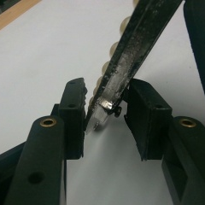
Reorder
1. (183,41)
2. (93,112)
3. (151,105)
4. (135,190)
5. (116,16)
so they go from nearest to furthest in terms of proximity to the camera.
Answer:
(151,105) < (93,112) < (135,190) < (183,41) < (116,16)

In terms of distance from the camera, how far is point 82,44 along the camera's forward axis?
0.26m

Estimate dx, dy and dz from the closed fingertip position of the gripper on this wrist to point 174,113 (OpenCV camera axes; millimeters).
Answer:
(66, 14, 65)

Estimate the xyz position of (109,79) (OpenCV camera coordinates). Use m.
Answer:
(0.003, -0.011, 0.090)

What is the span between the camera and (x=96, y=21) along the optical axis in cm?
29.1

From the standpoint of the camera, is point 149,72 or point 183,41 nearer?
point 149,72

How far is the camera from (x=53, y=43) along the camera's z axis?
0.27m

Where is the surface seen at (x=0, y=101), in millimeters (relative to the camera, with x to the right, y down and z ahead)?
(-119, -2, 210)

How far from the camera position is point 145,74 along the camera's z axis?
0.681 feet

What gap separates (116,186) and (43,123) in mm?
92

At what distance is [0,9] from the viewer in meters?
1.59

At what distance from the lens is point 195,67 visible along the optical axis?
204mm

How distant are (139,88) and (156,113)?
2.2 cm

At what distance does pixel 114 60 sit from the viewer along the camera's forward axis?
85 millimetres

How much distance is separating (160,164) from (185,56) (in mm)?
133

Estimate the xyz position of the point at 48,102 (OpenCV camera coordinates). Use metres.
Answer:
(-0.059, 0.000, 0.199)

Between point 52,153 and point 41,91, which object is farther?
point 41,91

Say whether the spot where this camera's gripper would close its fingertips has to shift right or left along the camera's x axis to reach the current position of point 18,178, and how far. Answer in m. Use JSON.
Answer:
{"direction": "left", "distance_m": 0.024}

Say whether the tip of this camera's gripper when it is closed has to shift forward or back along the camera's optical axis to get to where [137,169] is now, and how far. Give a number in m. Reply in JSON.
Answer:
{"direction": "forward", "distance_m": 0.038}

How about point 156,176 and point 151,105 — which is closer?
point 151,105

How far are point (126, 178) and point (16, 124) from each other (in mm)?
120

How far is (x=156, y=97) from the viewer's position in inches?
3.50

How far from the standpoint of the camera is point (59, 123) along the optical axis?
0.245 ft

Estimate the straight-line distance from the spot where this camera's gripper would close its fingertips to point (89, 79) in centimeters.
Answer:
11.0

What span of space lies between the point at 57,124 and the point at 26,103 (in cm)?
14.6

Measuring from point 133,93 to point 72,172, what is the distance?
3.56 inches

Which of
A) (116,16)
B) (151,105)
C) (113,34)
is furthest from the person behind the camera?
(116,16)
